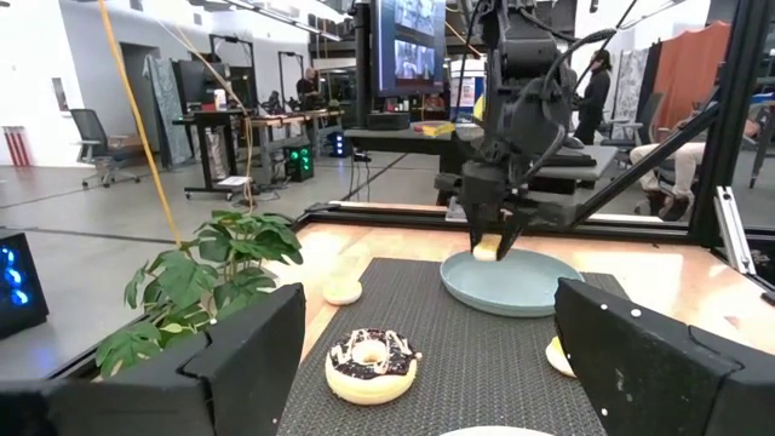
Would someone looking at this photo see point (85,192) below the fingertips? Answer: No.
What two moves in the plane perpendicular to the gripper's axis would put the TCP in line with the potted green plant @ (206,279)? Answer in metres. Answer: The gripper should go 0.181 m left and 0.117 m down.
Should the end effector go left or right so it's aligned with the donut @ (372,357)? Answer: Left!
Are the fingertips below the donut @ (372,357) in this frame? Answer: No.
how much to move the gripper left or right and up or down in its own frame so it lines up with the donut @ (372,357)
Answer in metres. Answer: Aligning the claw with the donut @ (372,357) in the gripper frame takes 0.028 m left and 0.180 m down.
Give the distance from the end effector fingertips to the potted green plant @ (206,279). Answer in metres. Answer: I'd put it at 0.311 m.
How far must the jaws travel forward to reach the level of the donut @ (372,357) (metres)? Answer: That'd be 0.194 m.
